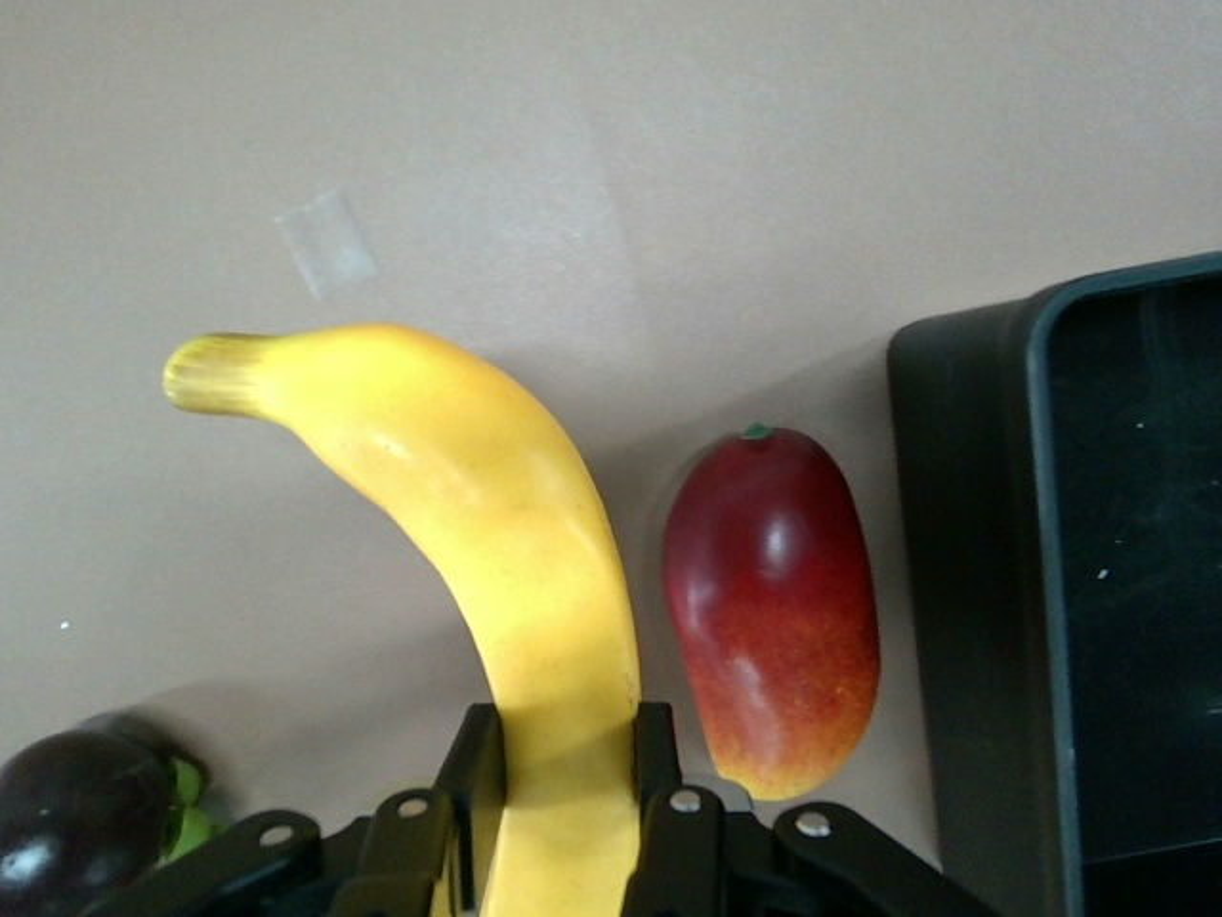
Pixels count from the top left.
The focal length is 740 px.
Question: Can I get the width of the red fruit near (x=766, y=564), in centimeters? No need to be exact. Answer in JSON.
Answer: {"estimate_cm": 6}

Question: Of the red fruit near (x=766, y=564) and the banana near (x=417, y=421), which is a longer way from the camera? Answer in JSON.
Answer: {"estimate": "red fruit"}

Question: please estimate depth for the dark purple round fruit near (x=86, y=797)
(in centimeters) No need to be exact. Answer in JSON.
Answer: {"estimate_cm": 22}

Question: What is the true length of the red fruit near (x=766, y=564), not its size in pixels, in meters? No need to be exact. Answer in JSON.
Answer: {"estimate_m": 0.11}

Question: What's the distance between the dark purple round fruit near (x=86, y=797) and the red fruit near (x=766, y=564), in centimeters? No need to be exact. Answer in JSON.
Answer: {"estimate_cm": 22}

